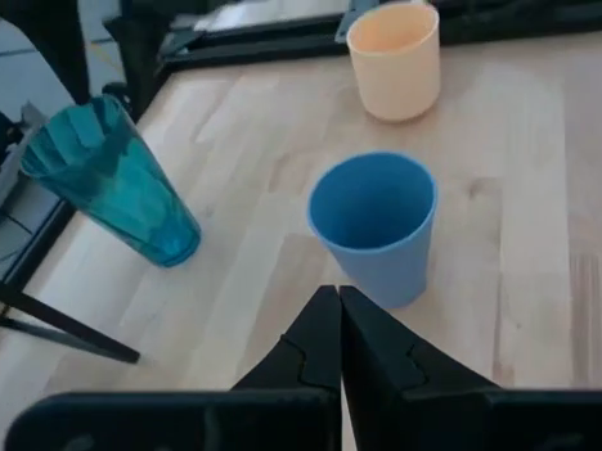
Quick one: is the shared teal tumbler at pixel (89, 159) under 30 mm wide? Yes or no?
No.
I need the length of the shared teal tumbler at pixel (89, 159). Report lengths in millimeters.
Roughly 157 mm.
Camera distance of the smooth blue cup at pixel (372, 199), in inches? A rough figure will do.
Roughly 12 in.
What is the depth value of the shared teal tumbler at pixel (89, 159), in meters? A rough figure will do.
Roughly 0.30 m.
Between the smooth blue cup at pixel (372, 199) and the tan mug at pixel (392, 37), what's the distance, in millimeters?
Roughly 220 mm.
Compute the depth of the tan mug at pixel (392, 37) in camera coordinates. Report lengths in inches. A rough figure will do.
Roughly 17 in.
